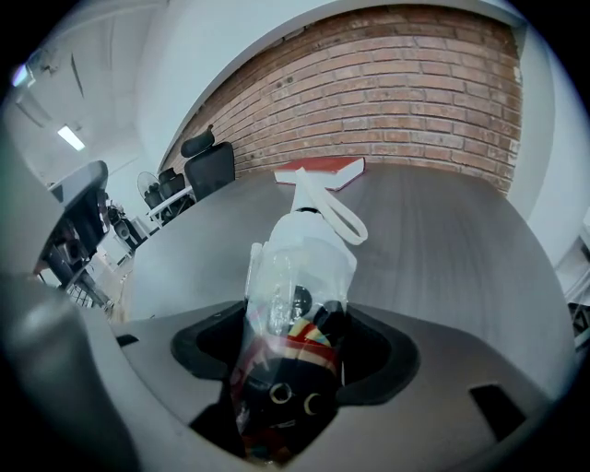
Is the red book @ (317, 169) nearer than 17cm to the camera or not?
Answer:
No
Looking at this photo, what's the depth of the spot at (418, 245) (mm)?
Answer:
158mm
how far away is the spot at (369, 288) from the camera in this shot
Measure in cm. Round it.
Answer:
14cm
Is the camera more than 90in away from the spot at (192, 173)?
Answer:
No
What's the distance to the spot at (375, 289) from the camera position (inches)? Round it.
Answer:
5in
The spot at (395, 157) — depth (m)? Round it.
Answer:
0.51m
